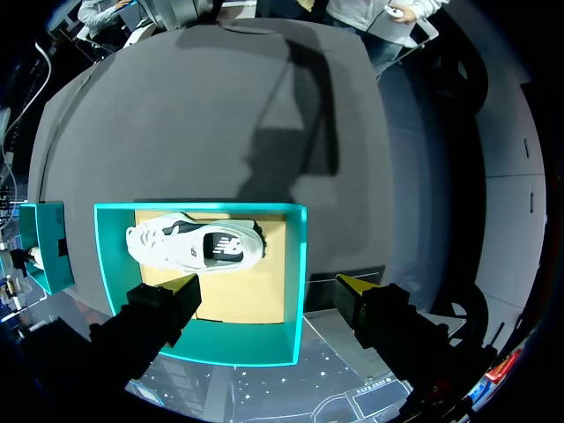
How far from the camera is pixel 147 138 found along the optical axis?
353 millimetres

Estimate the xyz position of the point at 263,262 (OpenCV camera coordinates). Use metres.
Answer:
(-0.027, 0.109, 0.387)

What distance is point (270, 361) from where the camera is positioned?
0.872 feet

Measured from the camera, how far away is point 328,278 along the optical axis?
0.40m

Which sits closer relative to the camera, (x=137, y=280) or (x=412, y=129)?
(x=137, y=280)

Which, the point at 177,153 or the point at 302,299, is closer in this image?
the point at 302,299

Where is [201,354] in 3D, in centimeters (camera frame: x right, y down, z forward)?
(-14.5, 28.1, 26.2)

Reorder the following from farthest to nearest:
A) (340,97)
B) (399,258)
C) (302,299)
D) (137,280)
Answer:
(399,258)
(340,97)
(137,280)
(302,299)

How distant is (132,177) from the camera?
13.88 inches

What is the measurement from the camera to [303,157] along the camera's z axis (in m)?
0.39

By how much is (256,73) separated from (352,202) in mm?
395

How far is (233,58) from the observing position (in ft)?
1.19

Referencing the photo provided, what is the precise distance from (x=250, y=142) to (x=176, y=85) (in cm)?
27.4

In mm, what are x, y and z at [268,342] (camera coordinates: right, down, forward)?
(-16, 278, 325)

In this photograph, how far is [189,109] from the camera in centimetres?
36.0

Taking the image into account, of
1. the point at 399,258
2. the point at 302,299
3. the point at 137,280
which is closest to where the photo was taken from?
the point at 302,299

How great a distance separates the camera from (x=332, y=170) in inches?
15.64

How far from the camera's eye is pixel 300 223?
265 mm

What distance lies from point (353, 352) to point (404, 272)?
1.38 m

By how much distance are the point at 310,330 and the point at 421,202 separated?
4.603 ft

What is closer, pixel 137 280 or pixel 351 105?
pixel 137 280

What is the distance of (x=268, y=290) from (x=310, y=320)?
131 mm

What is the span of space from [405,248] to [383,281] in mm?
1028
